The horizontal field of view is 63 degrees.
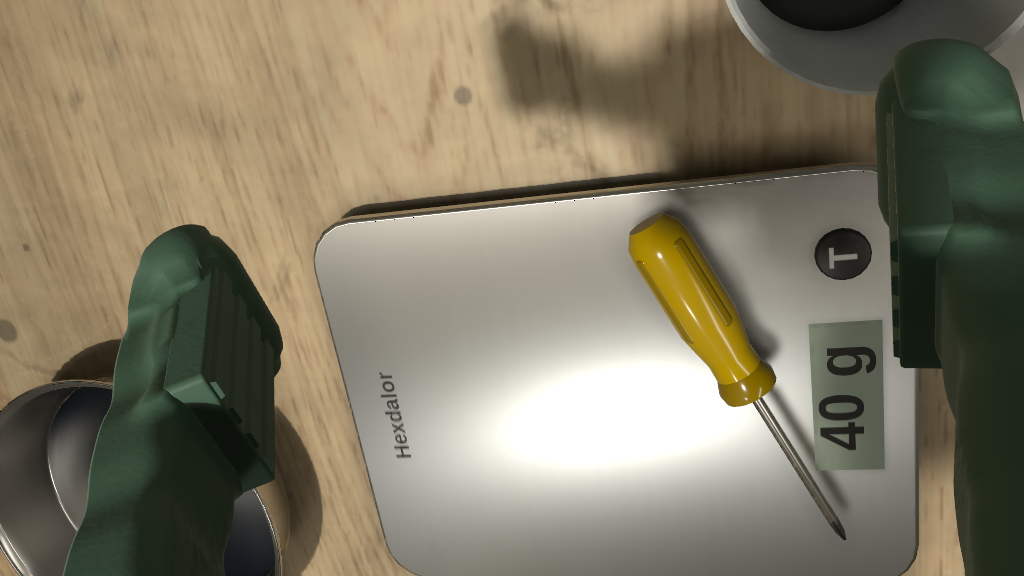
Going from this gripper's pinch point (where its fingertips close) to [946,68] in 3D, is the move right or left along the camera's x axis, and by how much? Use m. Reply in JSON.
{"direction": "right", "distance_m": 0.050}

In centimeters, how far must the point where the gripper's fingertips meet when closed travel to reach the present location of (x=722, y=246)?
16.7

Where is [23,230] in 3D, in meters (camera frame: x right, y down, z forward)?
(-0.220, -0.026, 0.374)

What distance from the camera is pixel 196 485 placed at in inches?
4.09

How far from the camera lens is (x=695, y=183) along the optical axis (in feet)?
0.927

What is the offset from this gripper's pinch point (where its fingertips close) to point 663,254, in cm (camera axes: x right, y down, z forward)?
(4.4, 0.1, 13.6)

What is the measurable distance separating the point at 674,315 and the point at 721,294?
17 mm

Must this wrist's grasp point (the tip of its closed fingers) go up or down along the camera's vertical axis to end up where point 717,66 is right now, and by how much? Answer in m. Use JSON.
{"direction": "up", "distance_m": 0.064}

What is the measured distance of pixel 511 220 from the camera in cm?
30.1

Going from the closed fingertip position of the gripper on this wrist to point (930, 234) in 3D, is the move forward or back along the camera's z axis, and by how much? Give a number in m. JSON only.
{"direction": "back", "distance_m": 0.045}

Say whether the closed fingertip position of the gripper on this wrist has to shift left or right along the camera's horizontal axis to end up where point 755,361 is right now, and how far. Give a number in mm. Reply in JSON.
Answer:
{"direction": "right", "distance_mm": 78}

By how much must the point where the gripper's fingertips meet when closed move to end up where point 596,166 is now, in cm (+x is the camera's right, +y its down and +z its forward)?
(2.6, -3.3, 17.0)

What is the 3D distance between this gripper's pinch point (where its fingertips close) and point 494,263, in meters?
0.174

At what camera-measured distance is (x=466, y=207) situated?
0.998ft

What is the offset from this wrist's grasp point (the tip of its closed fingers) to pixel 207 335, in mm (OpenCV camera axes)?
(-48, 19, -20)

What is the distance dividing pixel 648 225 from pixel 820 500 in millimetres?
121

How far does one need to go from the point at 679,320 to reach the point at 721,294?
0.054 ft

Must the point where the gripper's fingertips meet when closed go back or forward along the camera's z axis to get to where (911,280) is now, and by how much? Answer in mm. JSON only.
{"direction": "back", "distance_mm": 41}

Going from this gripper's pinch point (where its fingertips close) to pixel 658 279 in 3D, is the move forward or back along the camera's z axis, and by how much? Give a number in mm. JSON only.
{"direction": "forward", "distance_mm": 140}

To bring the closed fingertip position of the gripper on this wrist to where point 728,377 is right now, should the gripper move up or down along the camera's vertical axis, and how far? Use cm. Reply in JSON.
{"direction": "down", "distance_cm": 4.3}
